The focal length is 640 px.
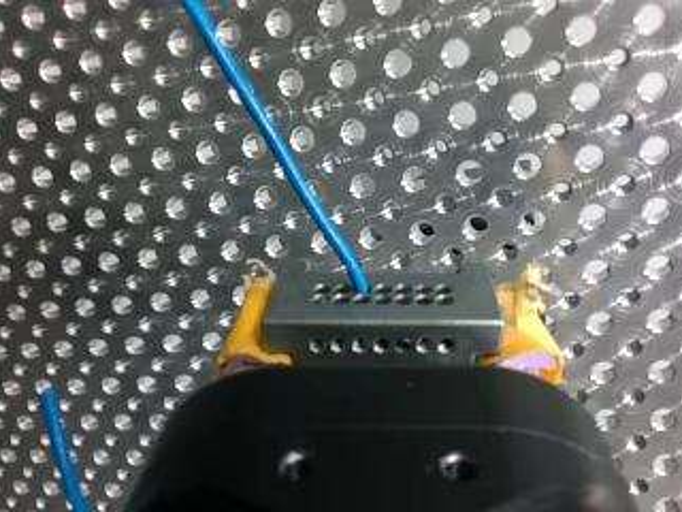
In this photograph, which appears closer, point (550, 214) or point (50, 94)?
point (550, 214)

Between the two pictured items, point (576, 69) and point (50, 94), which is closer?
point (576, 69)

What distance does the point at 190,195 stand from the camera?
25.8 cm

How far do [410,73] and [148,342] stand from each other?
167 millimetres

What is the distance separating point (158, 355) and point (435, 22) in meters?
0.185

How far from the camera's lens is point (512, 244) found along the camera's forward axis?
22.5 cm

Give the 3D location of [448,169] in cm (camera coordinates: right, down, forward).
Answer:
(3.8, -3.0, 22.3)

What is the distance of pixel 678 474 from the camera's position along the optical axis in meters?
0.234

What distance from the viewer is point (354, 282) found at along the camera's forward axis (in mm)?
122

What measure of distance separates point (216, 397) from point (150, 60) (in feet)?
0.632

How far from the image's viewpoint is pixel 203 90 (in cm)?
24.2

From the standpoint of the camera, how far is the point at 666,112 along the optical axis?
0.195 m

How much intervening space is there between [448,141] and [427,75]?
0.023 m

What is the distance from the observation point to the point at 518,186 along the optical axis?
0.217 m

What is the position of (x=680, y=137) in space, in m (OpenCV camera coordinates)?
(0.107, -0.037, 0.196)

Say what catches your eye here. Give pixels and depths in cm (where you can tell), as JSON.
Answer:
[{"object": "connector", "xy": [378, 306], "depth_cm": 11.7}, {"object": "blue cable", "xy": [271, 137]}, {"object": "counter", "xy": [621, 161], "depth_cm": 20.4}]

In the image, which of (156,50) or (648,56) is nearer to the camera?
(648,56)

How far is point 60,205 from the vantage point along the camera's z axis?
0.918 feet
